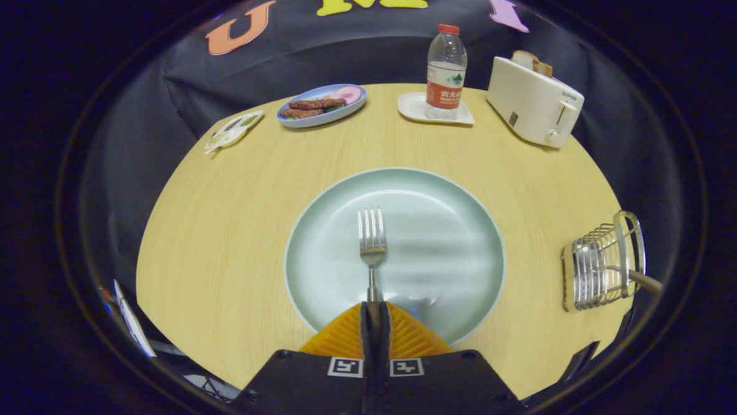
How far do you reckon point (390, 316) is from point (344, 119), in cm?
Roughly 38.5 cm in a straight line.
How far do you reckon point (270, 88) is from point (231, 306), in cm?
Roughly 75.3 cm in a straight line.
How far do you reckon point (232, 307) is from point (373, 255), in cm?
Roughly 18.6 cm in a straight line.
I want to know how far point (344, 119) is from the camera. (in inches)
The depth is 14.4 in.
